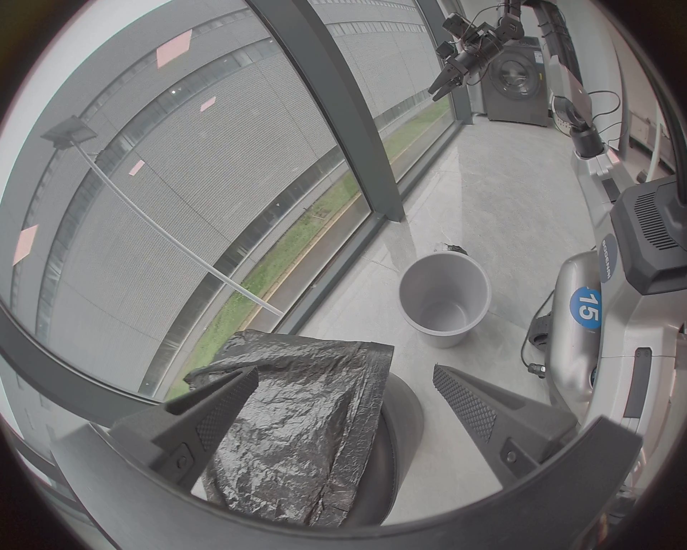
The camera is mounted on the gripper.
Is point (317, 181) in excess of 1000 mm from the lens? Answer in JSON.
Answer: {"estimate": false}
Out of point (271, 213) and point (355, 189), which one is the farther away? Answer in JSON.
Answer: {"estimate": "point (355, 189)"}
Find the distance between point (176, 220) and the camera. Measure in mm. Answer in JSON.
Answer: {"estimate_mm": 426}
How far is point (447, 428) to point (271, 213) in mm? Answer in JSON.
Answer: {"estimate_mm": 887}
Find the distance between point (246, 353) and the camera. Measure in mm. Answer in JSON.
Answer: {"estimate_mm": 203}
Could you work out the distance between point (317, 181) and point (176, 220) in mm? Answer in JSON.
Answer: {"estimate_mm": 521}
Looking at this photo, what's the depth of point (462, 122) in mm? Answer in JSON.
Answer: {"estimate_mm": 1167}
